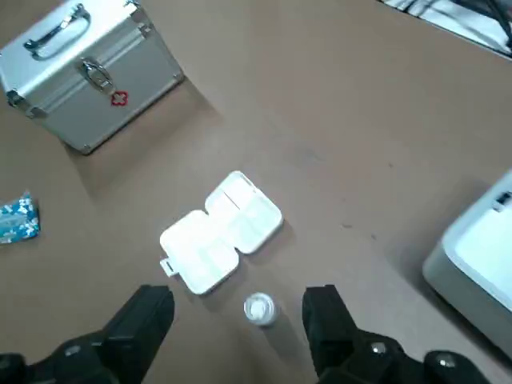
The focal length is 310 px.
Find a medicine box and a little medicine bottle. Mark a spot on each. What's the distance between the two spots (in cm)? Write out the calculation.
Medicine box: at (220, 231), depth ~ 42.9 cm
Little medicine bottle: at (258, 308), depth ~ 33.7 cm
Offset in the image plane ~ 9.0 cm
Depth offset = 42.9 - 33.7 = 9.2 cm
Straight-line distance = sqrt(offset in the image plane**2 + depth offset**2) = sqrt(9.0**2 + 9.2**2) = 12.9 cm
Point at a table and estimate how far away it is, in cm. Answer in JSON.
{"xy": [360, 120], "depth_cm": 46.0}
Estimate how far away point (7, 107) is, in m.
0.738
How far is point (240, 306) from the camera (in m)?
0.394
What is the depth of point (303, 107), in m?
0.498
